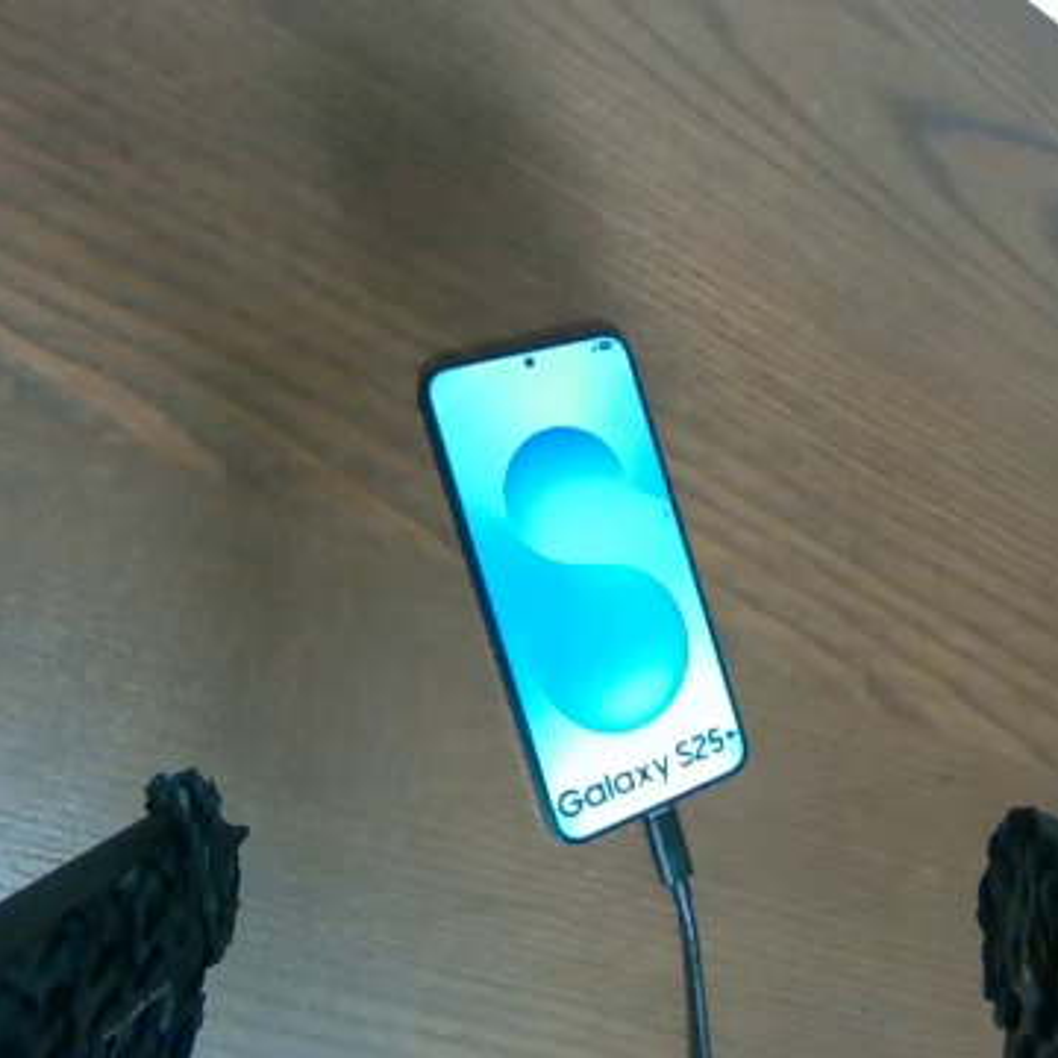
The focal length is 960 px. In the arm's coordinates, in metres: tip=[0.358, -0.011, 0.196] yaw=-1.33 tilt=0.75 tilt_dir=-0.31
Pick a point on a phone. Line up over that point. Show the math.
Phone: at (548, 451)
Going straight down, the gripper lands at: (293, 749)
Offset right in the picture ~ 0.071 m
Offset up in the picture ~ 0.094 m
Picture right, in the arm's axes = (cos(yaw), sin(yaw)) = (cos(-1.33), sin(-1.33)) = (0.238, -0.971)
Picture up, in the arm's axes = (-sin(yaw), cos(yaw)) = (0.971, 0.238)
Move = offset right * picture right + offset up * picture up = 0.071 * (0.238, -0.971) + 0.094 * (0.971, 0.238) = (0.108, -0.047) m
Target = tip + move = (0.358, -0.011) + (0.108, -0.047) = (0.466, -0.058) m
Length of the move = sqrt(0.108**2 + (-0.047)**2) = 0.118 m
Lined up before moving (within 0.02 m)? 0.118 >= 0.02, so no
